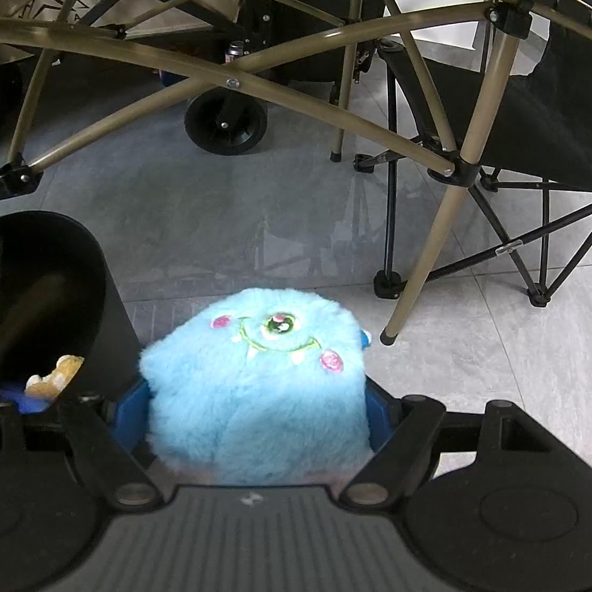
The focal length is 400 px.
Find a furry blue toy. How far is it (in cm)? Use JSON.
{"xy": [258, 380], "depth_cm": 11.0}
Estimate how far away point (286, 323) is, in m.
0.129
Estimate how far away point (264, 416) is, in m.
0.103
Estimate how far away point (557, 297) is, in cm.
59.1
